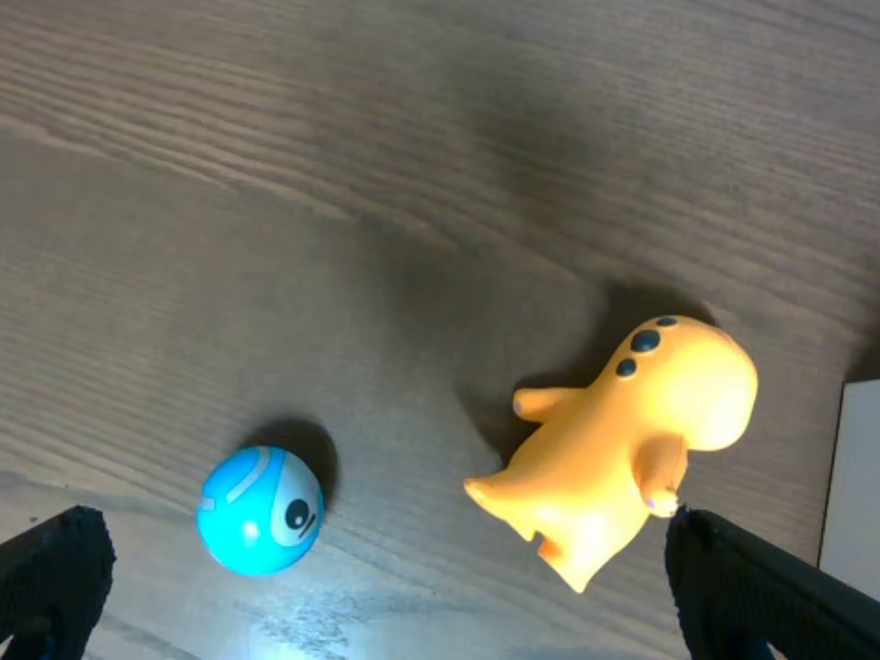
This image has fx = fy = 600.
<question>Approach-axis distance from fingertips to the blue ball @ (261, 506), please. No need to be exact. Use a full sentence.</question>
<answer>Ignoring sideways offset, the blue ball @ (261, 506) is ahead of the fingertips along the gripper's axis by 130 mm.</answer>
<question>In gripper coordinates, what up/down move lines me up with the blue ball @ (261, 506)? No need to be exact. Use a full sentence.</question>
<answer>The up/down move of the end effector in its own frame that lines it up with the blue ball @ (261, 506) is 112 mm down.</answer>
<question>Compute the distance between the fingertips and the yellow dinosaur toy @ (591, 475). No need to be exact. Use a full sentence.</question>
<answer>The gap between the jaw tips and the yellow dinosaur toy @ (591, 475) is about 189 mm.</answer>
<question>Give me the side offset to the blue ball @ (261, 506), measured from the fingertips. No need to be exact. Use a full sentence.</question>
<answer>The sideways correction needed to align the end effector with the blue ball @ (261, 506) is 52 mm left.</answer>
